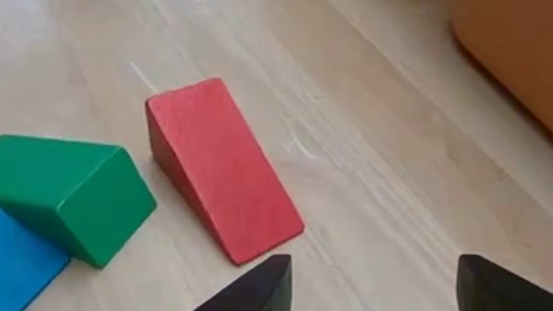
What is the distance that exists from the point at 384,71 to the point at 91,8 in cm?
14.8

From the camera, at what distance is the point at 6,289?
0.142m

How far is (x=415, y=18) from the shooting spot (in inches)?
11.11

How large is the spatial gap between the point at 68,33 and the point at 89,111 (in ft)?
0.185

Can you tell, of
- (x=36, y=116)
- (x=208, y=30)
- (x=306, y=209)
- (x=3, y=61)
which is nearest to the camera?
(x=306, y=209)

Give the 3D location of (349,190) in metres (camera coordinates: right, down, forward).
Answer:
(0.028, 0.014, 0.184)

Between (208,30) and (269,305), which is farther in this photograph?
(208,30)

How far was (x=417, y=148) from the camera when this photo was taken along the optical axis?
0.670 feet

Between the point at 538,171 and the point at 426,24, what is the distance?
0.385 feet

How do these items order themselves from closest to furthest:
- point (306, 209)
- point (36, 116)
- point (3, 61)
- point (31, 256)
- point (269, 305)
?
point (269, 305) < point (31, 256) < point (306, 209) < point (36, 116) < point (3, 61)

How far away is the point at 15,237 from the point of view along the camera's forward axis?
149 millimetres

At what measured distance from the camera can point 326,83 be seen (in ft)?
0.754

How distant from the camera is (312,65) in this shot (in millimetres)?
238

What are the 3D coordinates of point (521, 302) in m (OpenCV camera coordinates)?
(0.040, 0.024, 0.073)

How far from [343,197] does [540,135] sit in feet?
0.362

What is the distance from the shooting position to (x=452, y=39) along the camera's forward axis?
27.1 cm

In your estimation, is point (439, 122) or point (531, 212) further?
point (439, 122)

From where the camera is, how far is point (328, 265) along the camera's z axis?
0.523ft

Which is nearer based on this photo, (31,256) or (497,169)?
(31,256)

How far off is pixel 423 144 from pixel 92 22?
16.6cm

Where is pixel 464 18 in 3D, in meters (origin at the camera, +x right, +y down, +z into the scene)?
(0.100, -0.072, 0.250)

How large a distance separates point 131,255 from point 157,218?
1.6cm

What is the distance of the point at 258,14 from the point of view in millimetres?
267
